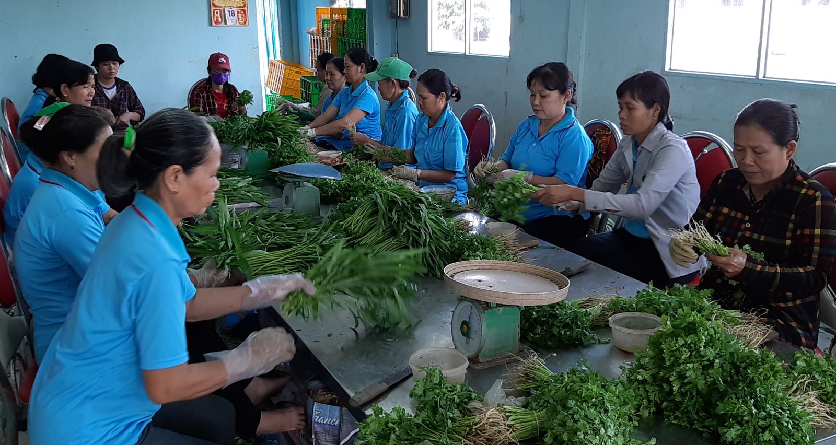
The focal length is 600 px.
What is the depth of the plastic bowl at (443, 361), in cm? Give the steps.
Edge pixels: (408, 361), (468, 366)
True span ≈ 17.7 cm
Apparent span = √((468 − 408)² + (366 − 361)²) = 60 px
Distance from the camera = focal length × true span / apparent span = 600 × 17.7 / 60 = 177.0 cm
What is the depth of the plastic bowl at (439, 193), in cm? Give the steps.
Edge pixels: (419, 187), (454, 195)
True span ≈ 20.3 cm
Apparent span = √((454 − 419)² + (195 − 187)²) = 36 px
Distance from the camera = focal length × true span / apparent span = 600 × 20.3 / 36 = 338.3 cm
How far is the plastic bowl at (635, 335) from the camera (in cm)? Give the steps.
Edge pixels: (608, 324), (662, 324)
True span ≈ 17.0 cm
Apparent span = 662 − 608 = 54 px
Distance from the camera = focal length × true span / apparent span = 600 × 17.0 / 54 = 188.9 cm
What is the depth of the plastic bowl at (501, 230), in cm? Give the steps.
Edge pixels: (484, 228), (517, 230)
True span ≈ 16.0 cm
Apparent span = √((517 − 484)² + (230 − 228)²) = 33 px
Distance from the camera = focal length × true span / apparent span = 600 × 16.0 / 33 = 290.9 cm
